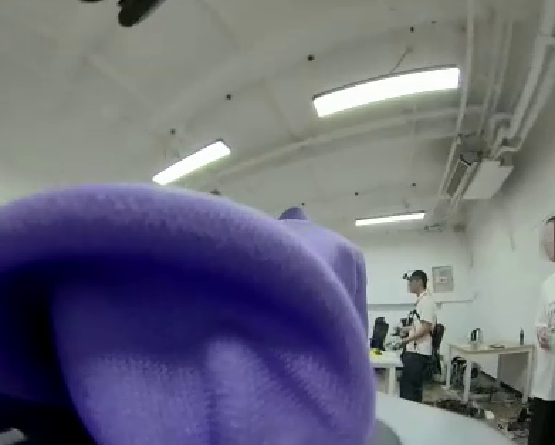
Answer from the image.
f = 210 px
Q1. Please tell me whether pixel column 413, row 152 or pixel column 78, row 290 is farther from the camera.
A1. pixel column 413, row 152

Q2. Which object lies further away from the lens, pixel column 322, row 104 or pixel column 328, row 169?
A2. pixel column 328, row 169

Q3. Need depth of pixel column 257, row 84 from the camera. (Unit: meters) Leave out the unit.
A3. 2.4

Q4. Find out if pixel column 396, row 93 is farther than 0.69 metres from the camera
True or false?
A4. True

Q5. I want to know how far pixel column 63, row 175 is from the camera. (Unit: meters) Leave out the unit.
A5. 2.4

